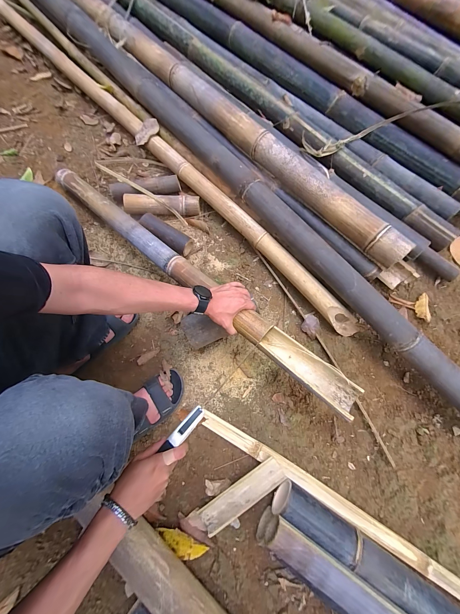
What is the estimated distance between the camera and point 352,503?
573 millimetres

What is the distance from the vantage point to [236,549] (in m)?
0.554

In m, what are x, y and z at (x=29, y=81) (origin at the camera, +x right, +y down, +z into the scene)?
(-0.905, -1.019, 1.023)

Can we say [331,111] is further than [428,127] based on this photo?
Yes

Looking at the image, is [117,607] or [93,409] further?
[117,607]

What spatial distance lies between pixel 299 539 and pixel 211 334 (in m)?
0.472

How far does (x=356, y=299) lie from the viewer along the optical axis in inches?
23.66

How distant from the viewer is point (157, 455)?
401mm

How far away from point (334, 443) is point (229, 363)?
0.355 metres

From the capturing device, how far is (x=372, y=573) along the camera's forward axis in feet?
1.570

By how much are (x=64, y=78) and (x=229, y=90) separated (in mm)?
747

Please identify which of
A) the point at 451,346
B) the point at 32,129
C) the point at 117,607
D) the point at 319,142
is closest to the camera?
the point at 117,607

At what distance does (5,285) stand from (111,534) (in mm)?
375

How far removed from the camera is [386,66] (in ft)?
2.687

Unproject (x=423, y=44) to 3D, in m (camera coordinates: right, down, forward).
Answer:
(0.762, -1.035, 0.894)

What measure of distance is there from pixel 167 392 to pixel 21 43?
1806 mm

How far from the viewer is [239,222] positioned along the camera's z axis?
0.739 meters

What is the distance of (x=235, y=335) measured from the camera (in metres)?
0.693

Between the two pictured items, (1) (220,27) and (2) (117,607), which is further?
(1) (220,27)

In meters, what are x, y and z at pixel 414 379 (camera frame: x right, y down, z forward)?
(0.527, 0.206, 0.647)

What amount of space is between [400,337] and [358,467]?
1.183ft

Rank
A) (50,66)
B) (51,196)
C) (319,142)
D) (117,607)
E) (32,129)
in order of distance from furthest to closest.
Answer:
(50,66) → (32,129) → (319,142) → (117,607) → (51,196)

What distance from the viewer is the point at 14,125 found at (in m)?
0.915
